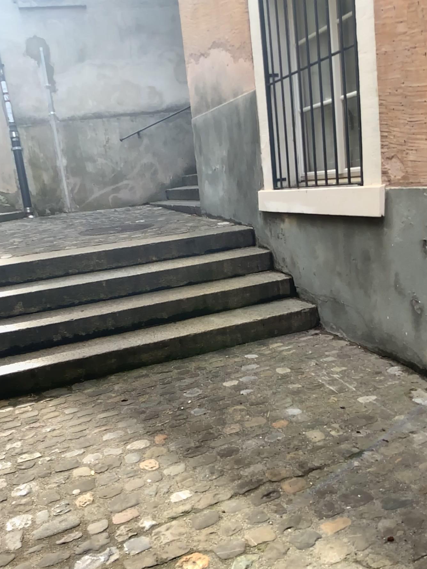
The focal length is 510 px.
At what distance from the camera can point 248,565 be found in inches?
56.1

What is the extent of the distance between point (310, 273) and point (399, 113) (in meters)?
1.34

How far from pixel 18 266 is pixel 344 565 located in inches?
118

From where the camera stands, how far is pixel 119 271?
12.1 feet

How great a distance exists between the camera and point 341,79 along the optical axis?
3.08m

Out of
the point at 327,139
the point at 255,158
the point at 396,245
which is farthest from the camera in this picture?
the point at 255,158

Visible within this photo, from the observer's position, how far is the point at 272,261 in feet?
13.0

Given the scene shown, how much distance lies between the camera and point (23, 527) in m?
1.70

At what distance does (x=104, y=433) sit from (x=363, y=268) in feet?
5.33

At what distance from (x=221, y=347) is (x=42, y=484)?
151 cm

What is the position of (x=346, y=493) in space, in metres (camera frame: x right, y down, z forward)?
(0.44, 0.69, 1.68)

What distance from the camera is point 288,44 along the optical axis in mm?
3565

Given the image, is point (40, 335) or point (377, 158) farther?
point (40, 335)

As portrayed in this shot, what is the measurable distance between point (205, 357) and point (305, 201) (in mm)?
1140

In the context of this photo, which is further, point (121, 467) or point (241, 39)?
point (241, 39)

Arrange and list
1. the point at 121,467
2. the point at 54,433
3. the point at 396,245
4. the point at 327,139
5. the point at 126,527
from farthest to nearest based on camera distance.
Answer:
1. the point at 327,139
2. the point at 396,245
3. the point at 54,433
4. the point at 121,467
5. the point at 126,527

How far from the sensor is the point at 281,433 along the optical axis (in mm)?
2112

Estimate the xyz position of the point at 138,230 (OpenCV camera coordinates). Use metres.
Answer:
(-0.65, -0.47, 4.42)

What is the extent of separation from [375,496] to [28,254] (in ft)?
10.0

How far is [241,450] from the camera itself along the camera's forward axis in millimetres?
2019

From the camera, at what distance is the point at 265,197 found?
3604 millimetres

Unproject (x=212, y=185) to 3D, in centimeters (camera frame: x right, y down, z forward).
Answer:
(-1, -95, 487)

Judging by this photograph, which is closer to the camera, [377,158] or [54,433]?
[54,433]
